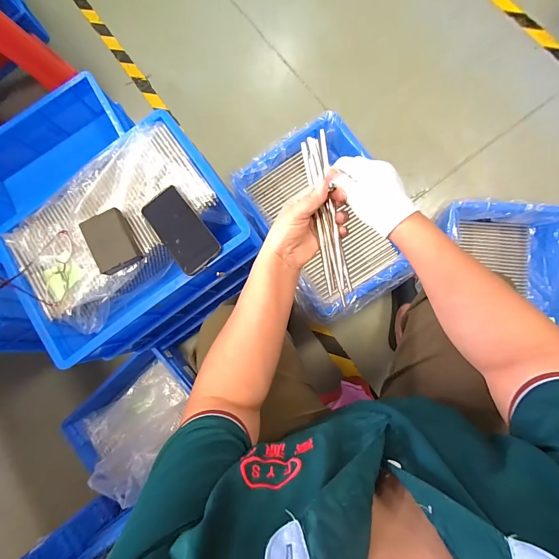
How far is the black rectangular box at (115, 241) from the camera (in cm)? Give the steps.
Edges: (97, 214), (124, 268)
True span ~ 10.7 cm
Apparent span = sqrt((124 - 97)**2 + (268 - 214)**2) = 60 px
Focal length ~ 300 px
Distance = focal length * true span / apparent span = 300 * 10.7 / 60 = 53.5 cm
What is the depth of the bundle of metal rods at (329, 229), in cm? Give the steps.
Edges: (312, 137), (342, 304)
True span ~ 23.2 cm
Apparent span = sqrt((342 - 312)**2 + (304 - 137)**2) = 170 px
Distance = focal length * true span / apparent span = 300 * 23.2 / 170 = 40.9 cm
